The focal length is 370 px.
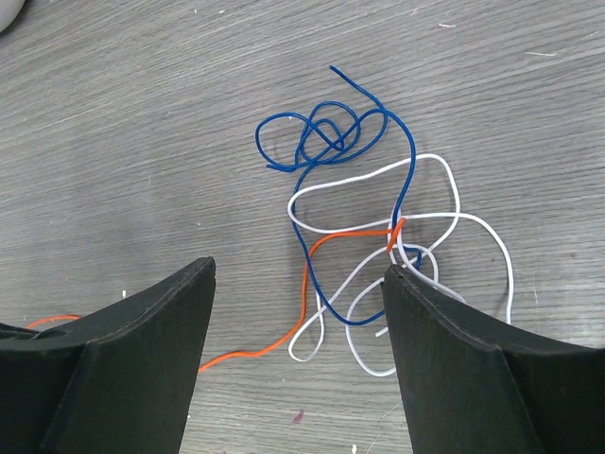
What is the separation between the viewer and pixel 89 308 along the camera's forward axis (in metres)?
0.28

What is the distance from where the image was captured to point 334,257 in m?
0.21

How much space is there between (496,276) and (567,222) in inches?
1.55

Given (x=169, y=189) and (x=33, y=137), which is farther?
(x=33, y=137)

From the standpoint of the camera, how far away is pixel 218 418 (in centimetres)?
23.4

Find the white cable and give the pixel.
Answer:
(458, 198)

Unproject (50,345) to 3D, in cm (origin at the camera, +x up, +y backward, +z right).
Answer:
(-2.0, -6.3, -4.3)

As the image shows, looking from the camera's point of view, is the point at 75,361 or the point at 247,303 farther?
the point at 247,303

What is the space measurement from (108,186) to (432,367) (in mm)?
263

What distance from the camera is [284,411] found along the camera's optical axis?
217 millimetres

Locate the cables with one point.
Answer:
(398, 232)

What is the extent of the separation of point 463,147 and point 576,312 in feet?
0.30

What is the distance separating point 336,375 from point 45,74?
12.96 inches

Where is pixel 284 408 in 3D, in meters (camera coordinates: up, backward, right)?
(-0.107, -0.217, -0.012)

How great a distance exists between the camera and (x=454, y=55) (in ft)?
0.62

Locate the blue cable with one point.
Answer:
(325, 131)

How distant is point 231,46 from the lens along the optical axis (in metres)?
0.24

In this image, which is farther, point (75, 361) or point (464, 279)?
point (464, 279)

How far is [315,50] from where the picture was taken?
217 mm

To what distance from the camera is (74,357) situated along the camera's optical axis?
0.06m
